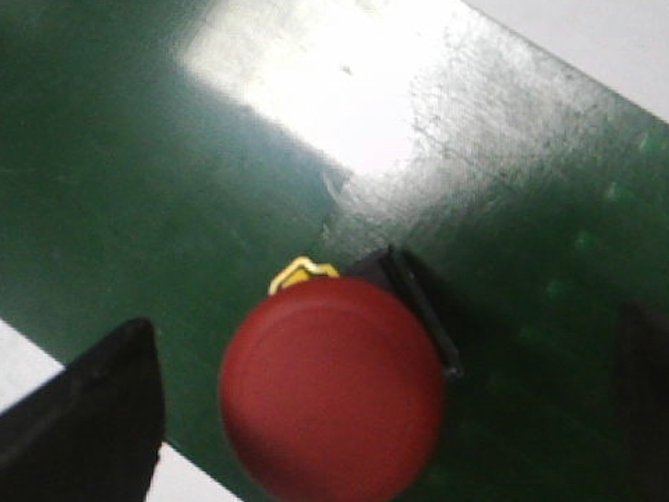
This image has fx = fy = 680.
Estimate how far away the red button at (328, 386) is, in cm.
10.2
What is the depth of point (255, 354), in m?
0.10
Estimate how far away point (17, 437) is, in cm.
7.9
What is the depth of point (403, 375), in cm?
10.4
